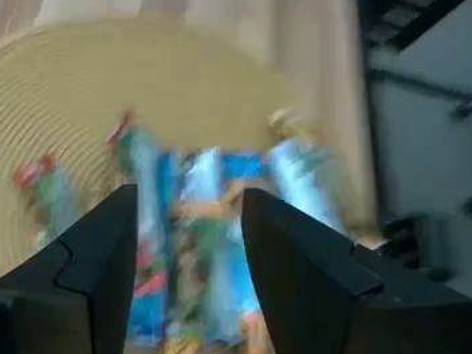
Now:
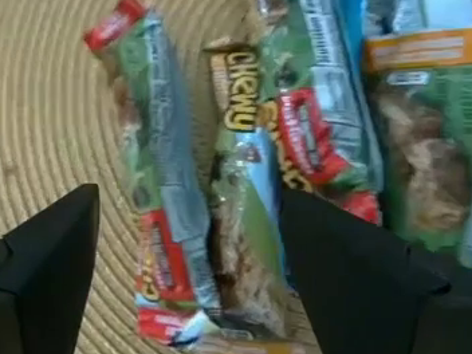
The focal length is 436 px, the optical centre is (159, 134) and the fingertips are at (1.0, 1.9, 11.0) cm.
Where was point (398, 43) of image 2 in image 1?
[182, 204]
